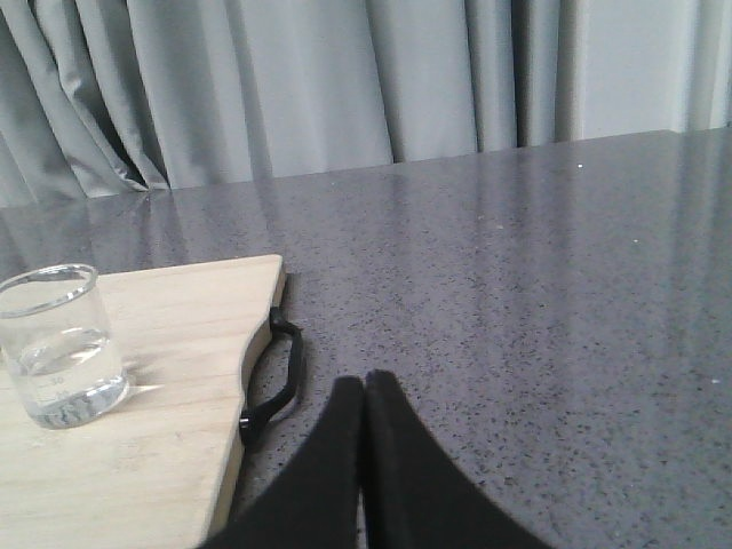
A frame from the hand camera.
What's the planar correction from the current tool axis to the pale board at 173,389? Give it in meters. left by 0.093 meters and down by 0.081 meters
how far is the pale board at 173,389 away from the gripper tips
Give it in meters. about 0.182 meters
